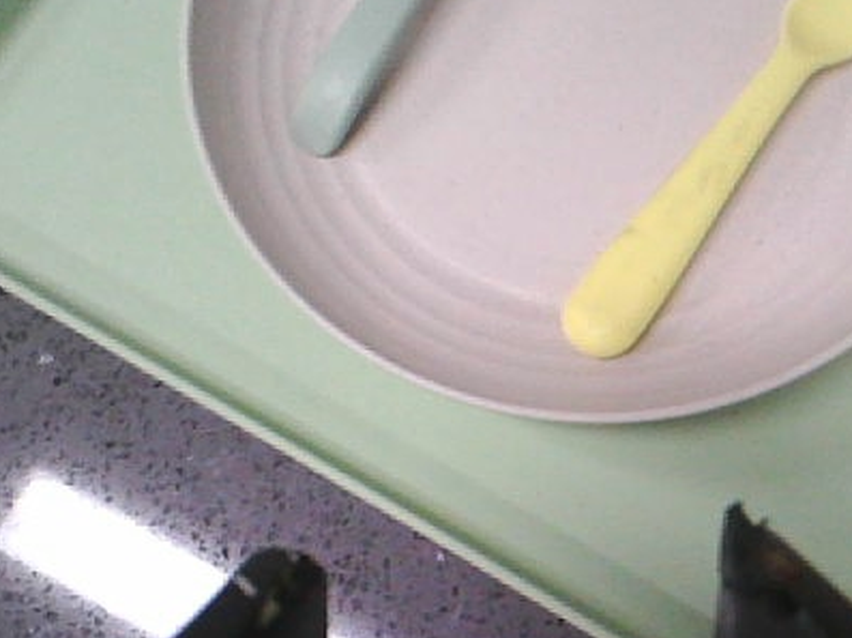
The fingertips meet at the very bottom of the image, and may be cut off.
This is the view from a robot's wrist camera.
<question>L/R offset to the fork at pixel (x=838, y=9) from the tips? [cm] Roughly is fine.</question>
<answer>right by 9 centimeters</answer>
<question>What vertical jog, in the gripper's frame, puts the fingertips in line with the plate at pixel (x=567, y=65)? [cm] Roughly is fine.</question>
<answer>up by 3 centimeters</answer>
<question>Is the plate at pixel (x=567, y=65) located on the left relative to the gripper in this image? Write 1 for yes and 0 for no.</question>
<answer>0</answer>
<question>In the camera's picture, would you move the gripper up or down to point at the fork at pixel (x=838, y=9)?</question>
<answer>up</answer>
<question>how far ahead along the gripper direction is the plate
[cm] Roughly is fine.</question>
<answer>22 centimeters</answer>
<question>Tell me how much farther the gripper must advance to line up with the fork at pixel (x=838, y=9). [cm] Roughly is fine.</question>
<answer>22 centimeters</answer>
